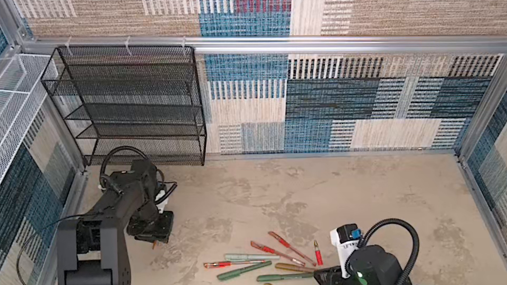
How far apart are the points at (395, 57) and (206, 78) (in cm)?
49.2
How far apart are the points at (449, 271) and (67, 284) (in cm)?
84.3
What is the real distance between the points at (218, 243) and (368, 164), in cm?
51.4
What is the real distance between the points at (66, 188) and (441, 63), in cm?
110.6
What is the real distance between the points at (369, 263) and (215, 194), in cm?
61.6
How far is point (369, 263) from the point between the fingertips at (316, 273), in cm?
22.1
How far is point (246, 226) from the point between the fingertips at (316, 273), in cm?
31.1
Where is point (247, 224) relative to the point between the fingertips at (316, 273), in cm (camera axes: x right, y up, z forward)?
-14.5, 8.0, 26.9
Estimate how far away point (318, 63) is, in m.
1.031
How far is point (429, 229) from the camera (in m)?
1.058
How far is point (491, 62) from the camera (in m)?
1.033
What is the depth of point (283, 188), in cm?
115.9
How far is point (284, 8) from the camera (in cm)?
90.8
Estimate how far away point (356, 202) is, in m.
1.119
